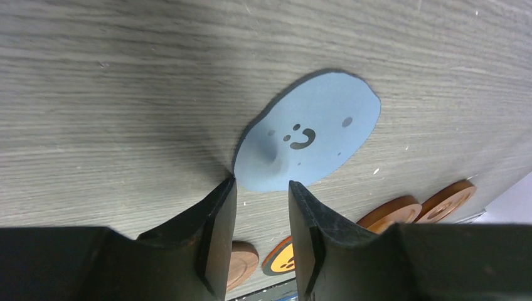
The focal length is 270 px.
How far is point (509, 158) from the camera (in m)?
0.375
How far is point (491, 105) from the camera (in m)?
0.226
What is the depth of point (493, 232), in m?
0.033
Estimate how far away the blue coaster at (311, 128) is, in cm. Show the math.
True size ≈ 8.5 cm
Edges: (249, 190), (360, 80)
Size in pixels = sqrt((360 - 249)^2 + (190 - 80)^2) = 156 px
Depth = focal length * true size / size in pixels = 270 * 8.5 / 156 = 14.7 cm
